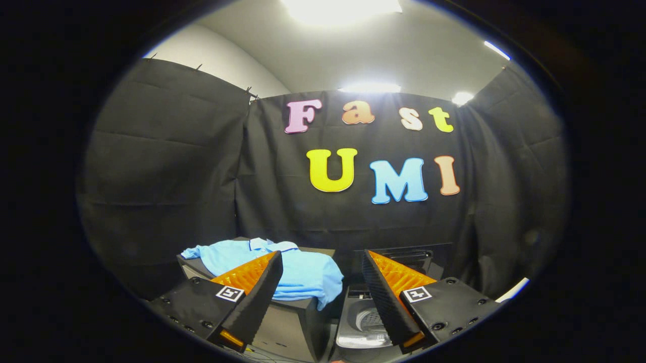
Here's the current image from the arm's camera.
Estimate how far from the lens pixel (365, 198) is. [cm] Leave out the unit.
96.1
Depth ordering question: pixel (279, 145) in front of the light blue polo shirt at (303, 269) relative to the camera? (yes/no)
no
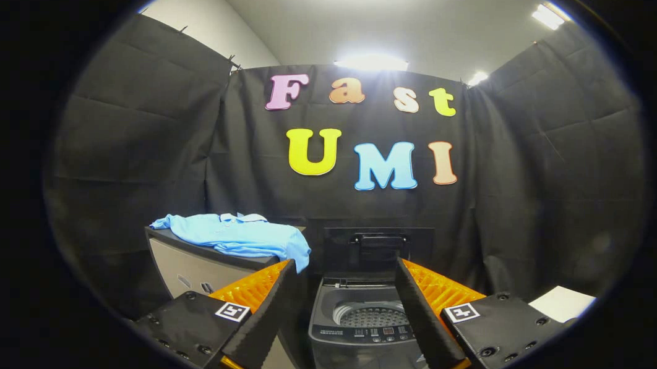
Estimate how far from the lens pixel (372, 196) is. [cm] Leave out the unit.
107.8
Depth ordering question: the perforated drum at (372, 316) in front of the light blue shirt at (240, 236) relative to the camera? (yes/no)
no
